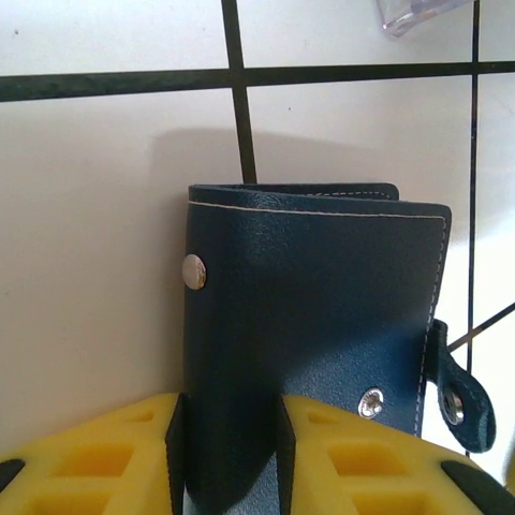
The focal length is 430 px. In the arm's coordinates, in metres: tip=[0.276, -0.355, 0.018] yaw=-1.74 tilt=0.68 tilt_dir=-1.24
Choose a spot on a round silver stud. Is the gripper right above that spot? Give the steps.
Round silver stud: at (192, 265)
Going straight down, the gripper lands at: (231, 414)
Offset right in the image ≈ -0.010 m
Offset up in the image ≈ 0.034 m
Image right, in the arm's axes = (cos(yaw), sin(yaw)) = (cos(-1.74), sin(-1.74)) = (-0.168, -0.986)
Image up, in the arm's axes = (-sin(yaw), cos(yaw)) = (0.986, -0.168)
Move = offset right × image right + offset up × image up = -0.010 × (-0.168, -0.986) + 0.034 × (0.986, -0.168) = (0.035, 0.004) m
Target = tip + move = (0.276, -0.355) + (0.035, 0.004) = (0.311, -0.351) m
Length of the move = √(0.035² + 0.004²) = 0.035 m
Lined up (within 0.02 m)? 0.035 ≥ 0.02, so no
